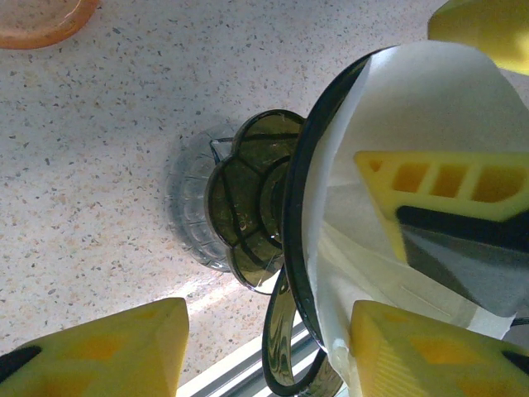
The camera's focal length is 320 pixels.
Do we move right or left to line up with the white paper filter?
Right.
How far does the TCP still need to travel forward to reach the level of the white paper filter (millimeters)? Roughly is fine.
Roughly 41 millimetres ahead of the tips.
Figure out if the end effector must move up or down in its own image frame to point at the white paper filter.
Looks like up.
